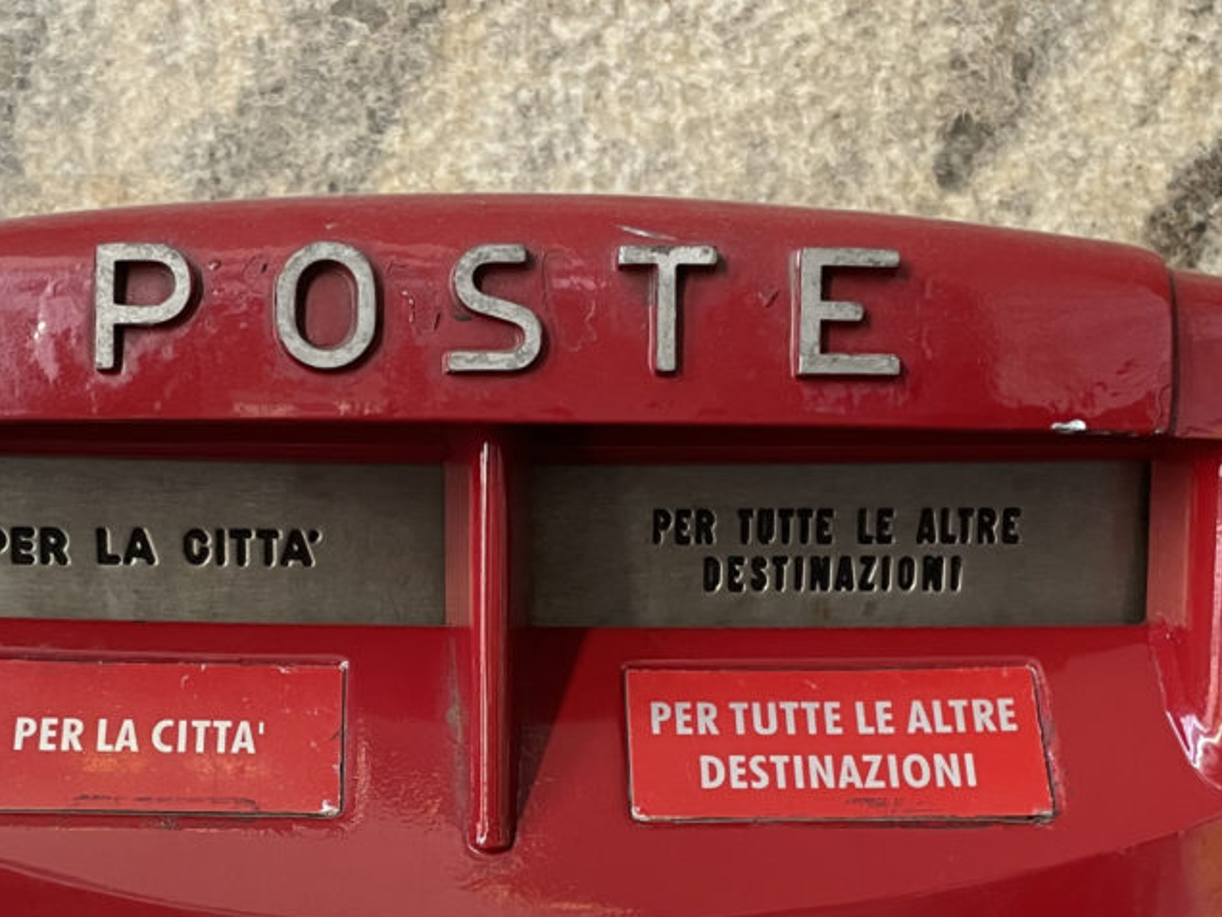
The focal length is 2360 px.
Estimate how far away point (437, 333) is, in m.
0.64
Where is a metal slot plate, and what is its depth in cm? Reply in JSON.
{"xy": [133, 535], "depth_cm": 68.2}
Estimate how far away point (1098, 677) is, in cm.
67.6
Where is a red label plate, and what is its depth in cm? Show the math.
Position in the image: (838, 744)
Edge pixels: (629, 744), (1048, 748)
Size in the image = sqrt((1048 - 629)**2 + (748 - 744)**2) = 419 px
Actual size ~ 11.8 cm
Depth = focal length * actual size / size in the image = 2360 * 11.8 / 419 = 66.5 cm
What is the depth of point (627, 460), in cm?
67.9
